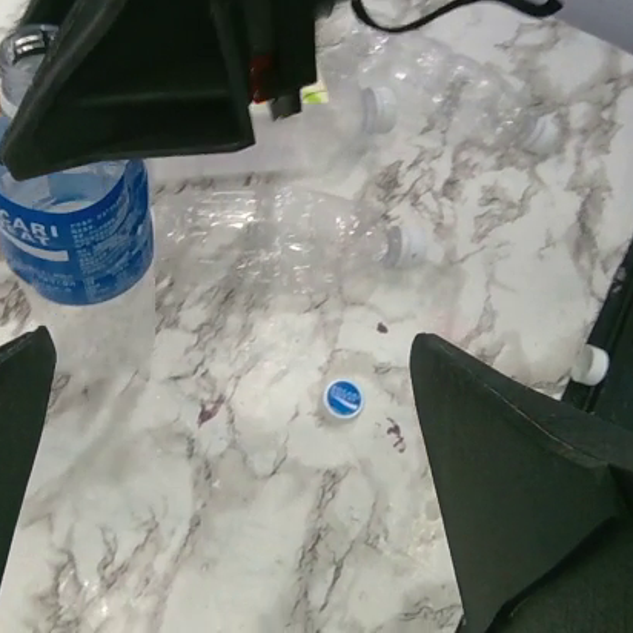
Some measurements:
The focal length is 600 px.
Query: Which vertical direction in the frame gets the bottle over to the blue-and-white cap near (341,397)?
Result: Down.
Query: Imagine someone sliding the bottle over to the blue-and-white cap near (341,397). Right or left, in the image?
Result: Right.
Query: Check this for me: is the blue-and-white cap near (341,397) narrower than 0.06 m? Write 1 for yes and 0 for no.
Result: 1
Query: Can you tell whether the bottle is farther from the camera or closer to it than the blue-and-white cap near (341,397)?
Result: Closer.
